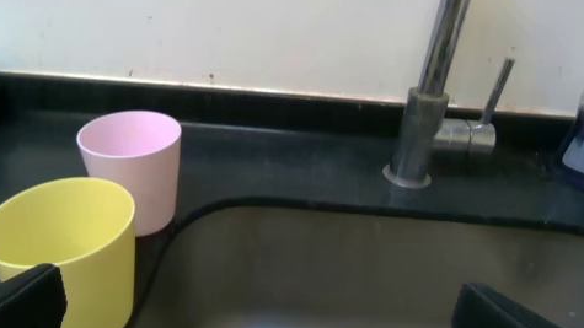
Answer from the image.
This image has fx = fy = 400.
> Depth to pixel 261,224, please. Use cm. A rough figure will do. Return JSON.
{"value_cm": 36}
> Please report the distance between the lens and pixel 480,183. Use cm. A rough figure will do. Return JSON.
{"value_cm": 44}
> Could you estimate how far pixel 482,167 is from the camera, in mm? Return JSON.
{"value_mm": 473}
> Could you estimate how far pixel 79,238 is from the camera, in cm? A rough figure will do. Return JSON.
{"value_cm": 25}
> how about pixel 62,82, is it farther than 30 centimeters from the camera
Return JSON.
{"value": true}
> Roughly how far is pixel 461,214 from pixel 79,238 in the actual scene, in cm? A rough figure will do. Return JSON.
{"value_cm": 33}
